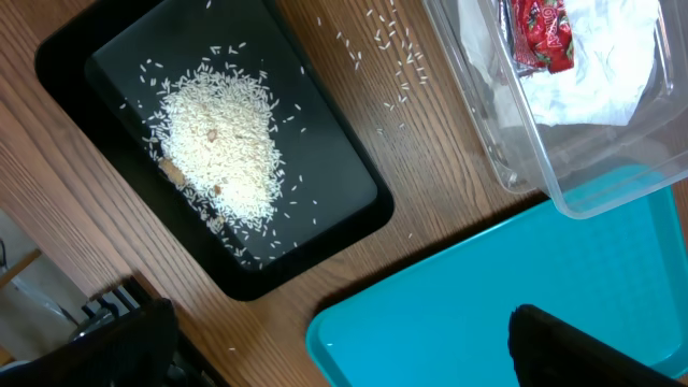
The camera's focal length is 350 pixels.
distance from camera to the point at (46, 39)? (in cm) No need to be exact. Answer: 29 cm
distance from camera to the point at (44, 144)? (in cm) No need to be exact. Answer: 32 cm
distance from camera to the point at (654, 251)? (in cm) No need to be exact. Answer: 39 cm
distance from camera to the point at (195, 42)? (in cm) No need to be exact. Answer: 30 cm
